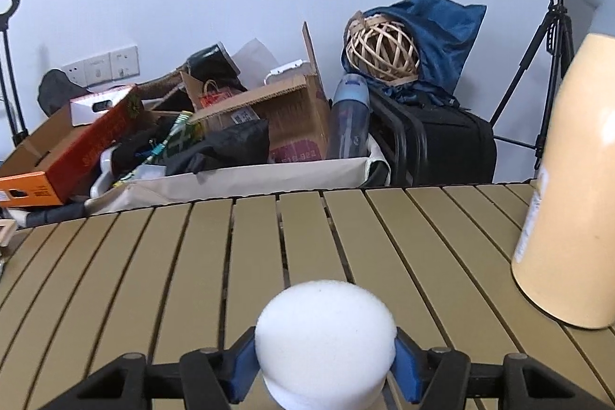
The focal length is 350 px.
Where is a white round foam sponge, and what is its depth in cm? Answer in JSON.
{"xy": [324, 339], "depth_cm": 12.5}
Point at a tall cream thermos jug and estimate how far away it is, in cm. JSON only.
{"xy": [607, 160], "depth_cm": 19.5}
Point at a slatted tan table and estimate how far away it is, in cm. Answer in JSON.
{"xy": [188, 273], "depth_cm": 34.0}
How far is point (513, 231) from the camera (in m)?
0.404
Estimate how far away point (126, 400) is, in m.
0.068
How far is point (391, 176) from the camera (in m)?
0.531
